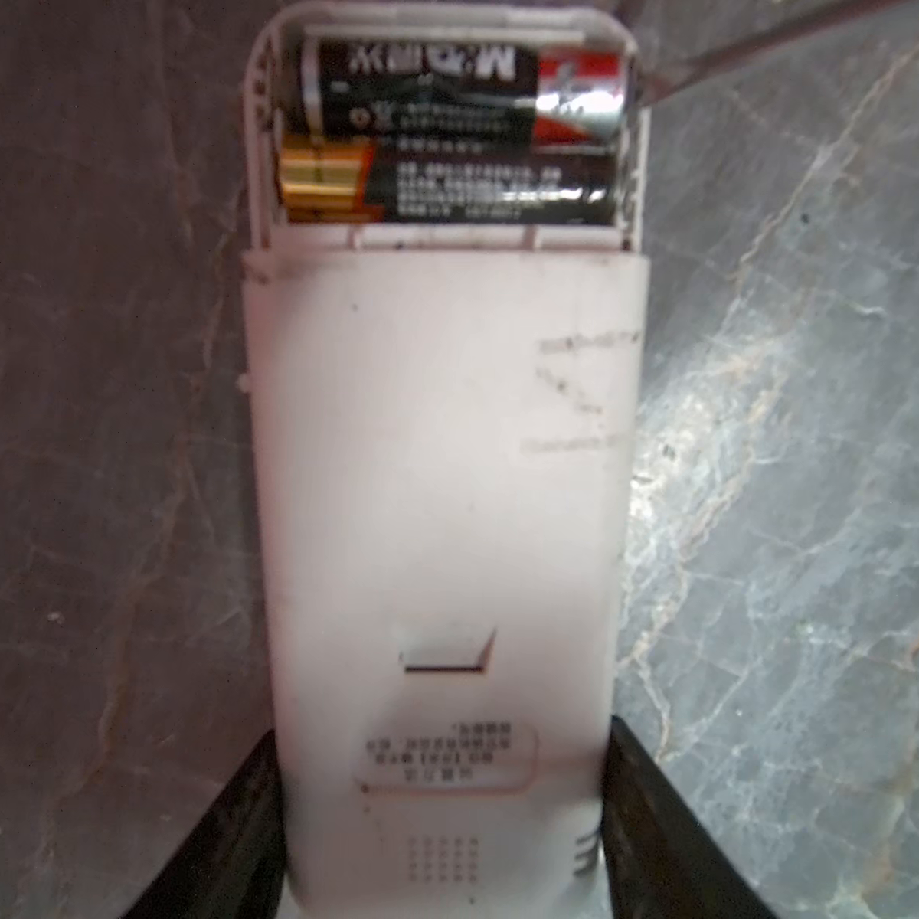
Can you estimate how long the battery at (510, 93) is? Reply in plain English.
Physically, the battery at (510, 93) is about 0.042 m in length.

